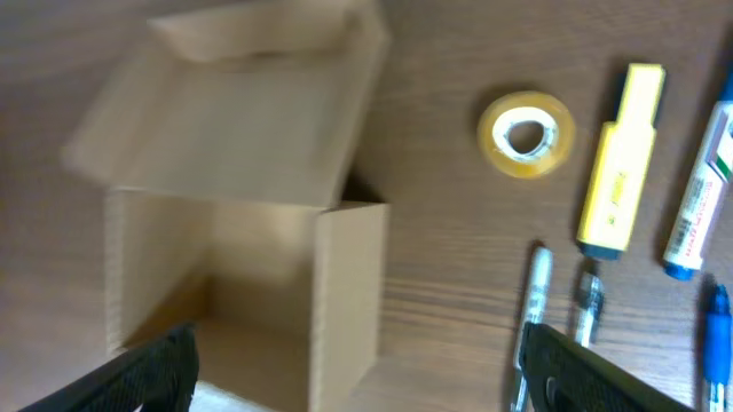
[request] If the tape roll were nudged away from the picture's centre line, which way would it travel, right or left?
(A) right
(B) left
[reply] A
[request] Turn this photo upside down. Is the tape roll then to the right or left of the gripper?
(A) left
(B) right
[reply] A
